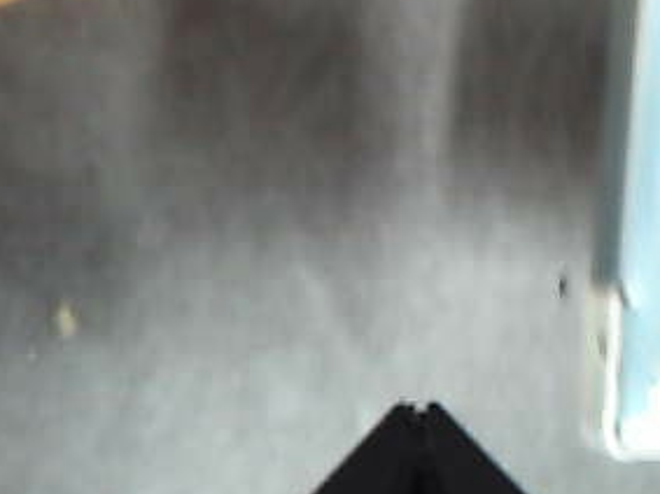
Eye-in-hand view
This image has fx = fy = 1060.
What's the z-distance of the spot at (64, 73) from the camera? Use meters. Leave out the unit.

0.151

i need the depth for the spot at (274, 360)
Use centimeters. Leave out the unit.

16.8

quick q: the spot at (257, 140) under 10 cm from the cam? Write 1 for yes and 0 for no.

0

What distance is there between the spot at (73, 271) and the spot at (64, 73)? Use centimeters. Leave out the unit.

2.8

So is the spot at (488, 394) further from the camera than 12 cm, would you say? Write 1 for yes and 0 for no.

1

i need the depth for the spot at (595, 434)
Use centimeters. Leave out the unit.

12.7

